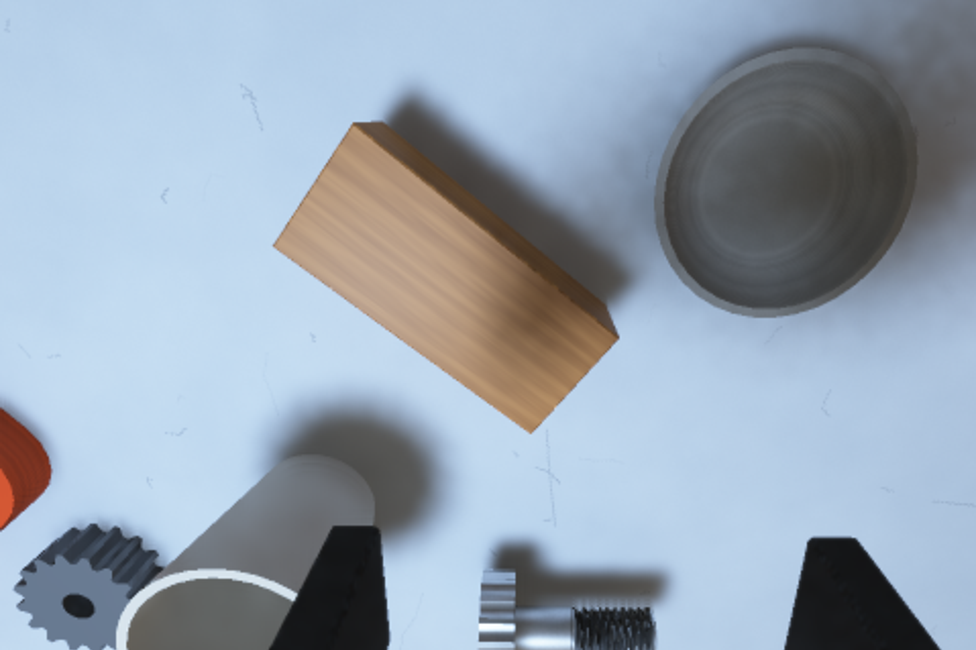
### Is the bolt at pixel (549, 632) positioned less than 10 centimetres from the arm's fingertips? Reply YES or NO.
NO

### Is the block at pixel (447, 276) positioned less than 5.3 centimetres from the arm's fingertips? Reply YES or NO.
NO

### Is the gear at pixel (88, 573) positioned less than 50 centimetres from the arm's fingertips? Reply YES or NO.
YES

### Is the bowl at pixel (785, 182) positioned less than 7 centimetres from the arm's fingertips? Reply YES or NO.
NO

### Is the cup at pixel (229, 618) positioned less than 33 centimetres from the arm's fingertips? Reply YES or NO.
YES

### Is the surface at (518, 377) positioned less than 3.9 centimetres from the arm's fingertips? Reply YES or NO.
NO

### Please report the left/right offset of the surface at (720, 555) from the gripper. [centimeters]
Just about 6.9 centimetres right.

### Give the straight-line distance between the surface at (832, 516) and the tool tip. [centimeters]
Looks like 18.9 centimetres.

